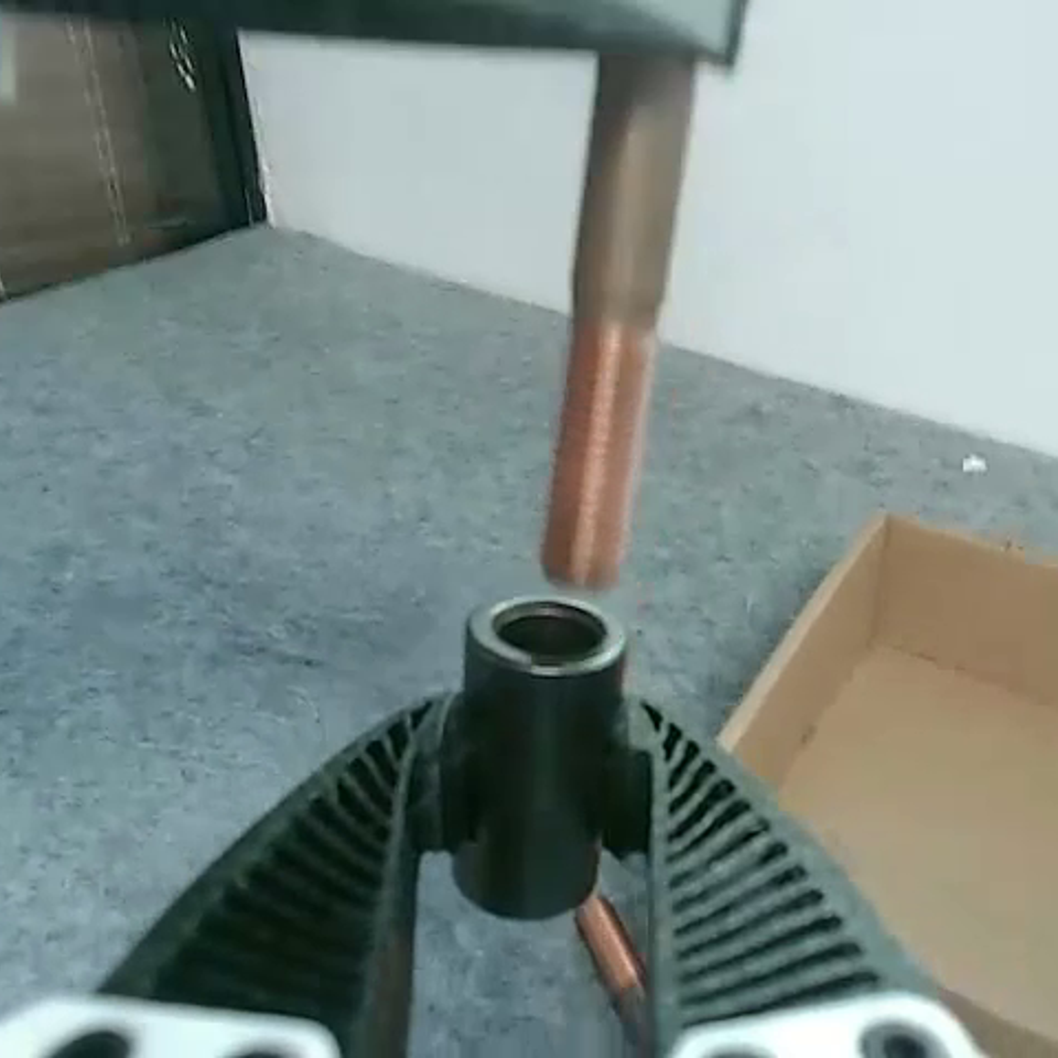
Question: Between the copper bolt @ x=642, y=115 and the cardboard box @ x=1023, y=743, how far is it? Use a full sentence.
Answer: The Euclidean distance from the cardboard box @ x=1023, y=743 to the copper bolt @ x=642, y=115 measures 26.2 centimeters.

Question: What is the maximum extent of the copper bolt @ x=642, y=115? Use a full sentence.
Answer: Measured end to end, the copper bolt @ x=642, y=115 is approximately 5.4 centimeters.

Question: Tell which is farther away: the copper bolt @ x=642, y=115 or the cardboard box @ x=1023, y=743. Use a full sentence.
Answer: Depth comparison of the copper bolt @ x=642, y=115 and the cardboard box @ x=1023, y=743: the farther is the cardboard box.

